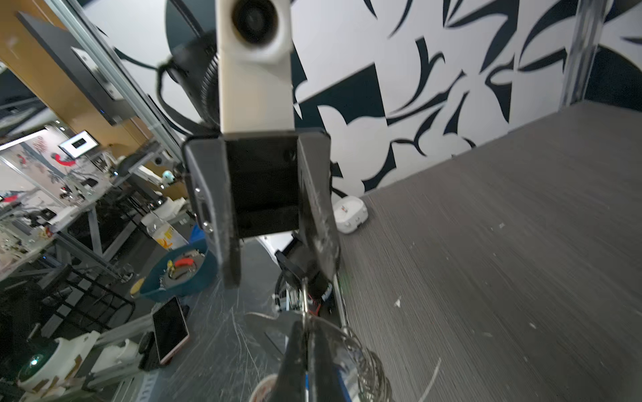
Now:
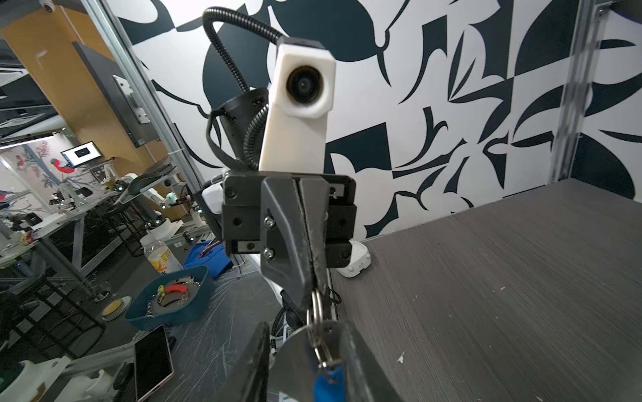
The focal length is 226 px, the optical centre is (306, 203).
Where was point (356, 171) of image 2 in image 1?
[347, 122]
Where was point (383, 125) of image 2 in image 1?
[372, 66]
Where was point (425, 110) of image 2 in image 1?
[418, 42]
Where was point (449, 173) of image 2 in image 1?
[449, 112]
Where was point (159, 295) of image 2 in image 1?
[169, 270]
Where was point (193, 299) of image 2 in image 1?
[199, 270]
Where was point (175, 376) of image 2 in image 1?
[191, 338]
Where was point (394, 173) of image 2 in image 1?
[389, 119]
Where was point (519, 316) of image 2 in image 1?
[517, 250]
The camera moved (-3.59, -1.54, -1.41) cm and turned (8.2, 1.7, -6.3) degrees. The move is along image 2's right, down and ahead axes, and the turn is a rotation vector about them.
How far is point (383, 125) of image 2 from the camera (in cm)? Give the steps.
In image 1: (372, 66)
Lens distortion: small, but non-square pixels can throw off triangulation
Estimated depth ~ 61.1 cm
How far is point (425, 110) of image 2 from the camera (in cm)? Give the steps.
In image 1: (418, 42)
Lens distortion: small, but non-square pixels can throw off triangulation
Estimated depth ~ 59.8 cm
